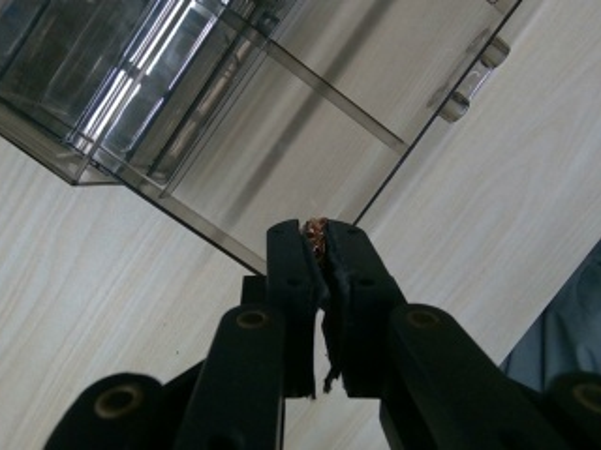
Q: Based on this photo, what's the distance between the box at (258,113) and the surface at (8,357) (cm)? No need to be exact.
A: Just about 22cm.
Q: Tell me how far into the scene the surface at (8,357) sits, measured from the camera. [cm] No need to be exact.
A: Roughly 25cm.
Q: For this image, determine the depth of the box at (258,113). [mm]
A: It's 236mm away.
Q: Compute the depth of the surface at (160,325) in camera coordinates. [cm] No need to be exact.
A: The camera is 25cm from the surface at (160,325).
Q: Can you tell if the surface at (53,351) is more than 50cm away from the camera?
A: No.
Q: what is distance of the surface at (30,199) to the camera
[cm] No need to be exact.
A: Roughly 24cm.
